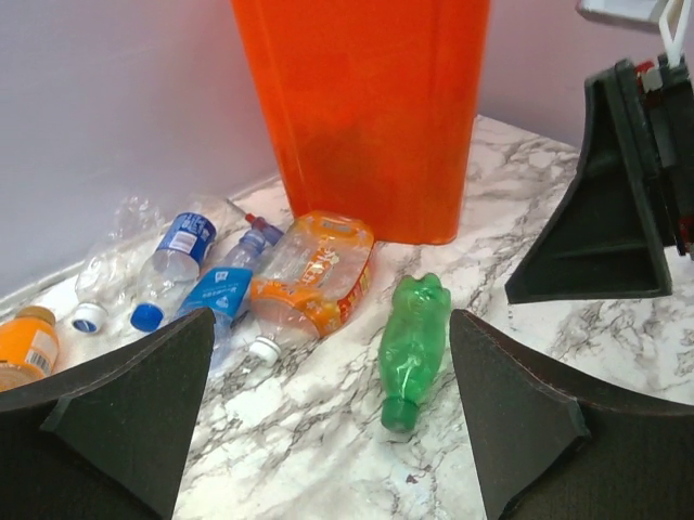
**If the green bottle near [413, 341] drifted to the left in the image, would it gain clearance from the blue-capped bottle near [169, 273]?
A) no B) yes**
A

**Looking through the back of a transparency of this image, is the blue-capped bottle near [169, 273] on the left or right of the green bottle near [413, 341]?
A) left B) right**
B

